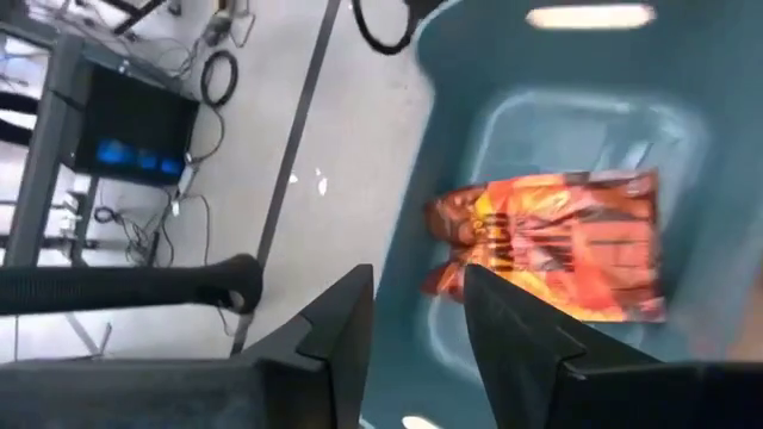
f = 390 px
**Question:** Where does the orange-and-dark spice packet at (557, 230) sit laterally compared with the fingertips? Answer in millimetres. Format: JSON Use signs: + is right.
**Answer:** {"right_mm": 76}

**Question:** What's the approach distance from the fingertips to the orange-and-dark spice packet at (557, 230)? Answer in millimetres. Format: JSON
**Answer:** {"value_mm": 83}

